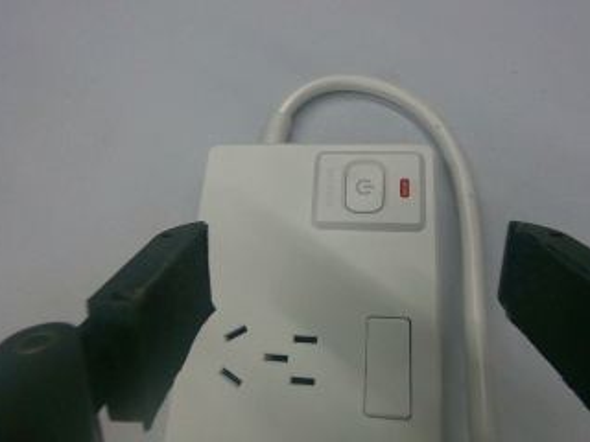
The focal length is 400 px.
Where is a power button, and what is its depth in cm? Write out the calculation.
Pixel: (365, 179)
Endpoints: (345, 186), (384, 186)
Size in the image = 384 - 345 = 39 px
True size ≈ 1.3 cm
Distance = focal length · true size / size in the image = 400 · 1.3 / 39 = 13.3 cm
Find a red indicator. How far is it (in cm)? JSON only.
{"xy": [404, 179], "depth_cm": 13.9}
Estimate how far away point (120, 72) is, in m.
0.206
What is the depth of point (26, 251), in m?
0.183
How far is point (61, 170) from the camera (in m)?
0.193
